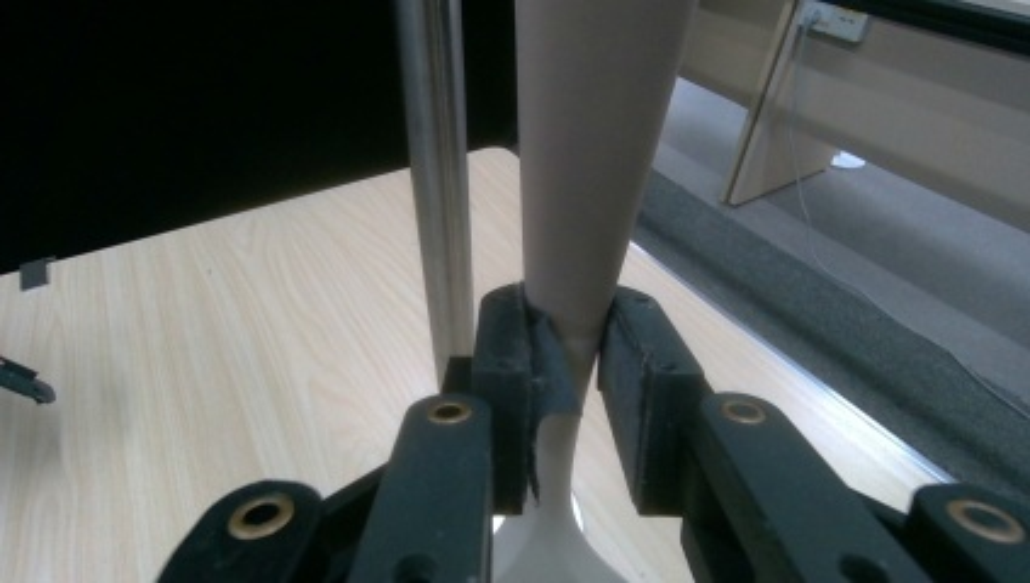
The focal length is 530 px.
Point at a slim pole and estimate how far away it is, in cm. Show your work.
Pixel: (436, 183)
Edge pixels: (414, 191), (468, 186)
Apparent span = √((468 − 414)² + (191 − 186)²) = 54 px
Physical span ≈ 1.7 cm
Depth = focal length × physical span / apparent span = 530 × 1.7 / 54 = 16.7 cm
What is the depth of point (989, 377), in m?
1.301
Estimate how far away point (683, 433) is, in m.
0.077
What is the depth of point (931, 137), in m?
1.278
